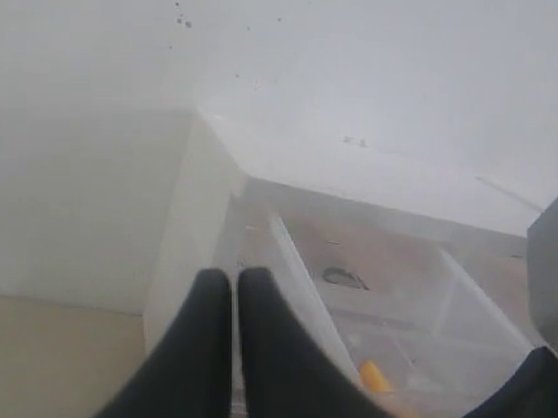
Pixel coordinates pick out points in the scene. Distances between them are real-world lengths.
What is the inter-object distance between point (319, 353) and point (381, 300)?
404mm

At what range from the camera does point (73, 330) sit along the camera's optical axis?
2.086ft

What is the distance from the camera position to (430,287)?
1.600 feet

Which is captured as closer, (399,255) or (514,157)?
(399,255)

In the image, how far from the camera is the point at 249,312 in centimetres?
9.9

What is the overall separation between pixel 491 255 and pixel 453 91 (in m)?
0.252

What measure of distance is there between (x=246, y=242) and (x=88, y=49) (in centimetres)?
27.6

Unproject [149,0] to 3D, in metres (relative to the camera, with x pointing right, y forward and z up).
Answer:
(-0.121, 0.575, 0.195)

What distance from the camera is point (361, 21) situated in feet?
2.050

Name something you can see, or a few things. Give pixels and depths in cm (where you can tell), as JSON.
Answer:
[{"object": "open drawer", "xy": [404, 293], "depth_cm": 48.4}, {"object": "sponge", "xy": [376, 373]}]

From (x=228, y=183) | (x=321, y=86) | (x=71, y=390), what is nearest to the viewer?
(x=228, y=183)

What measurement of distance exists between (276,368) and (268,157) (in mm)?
405

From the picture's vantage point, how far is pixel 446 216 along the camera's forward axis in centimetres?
45.6

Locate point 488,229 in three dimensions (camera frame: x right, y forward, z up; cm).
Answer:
(14.4, 45.7, -1.3)

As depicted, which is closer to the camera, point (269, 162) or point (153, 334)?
point (269, 162)

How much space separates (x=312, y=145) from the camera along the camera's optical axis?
23.74 inches

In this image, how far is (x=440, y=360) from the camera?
512mm

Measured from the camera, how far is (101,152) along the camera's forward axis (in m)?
0.614
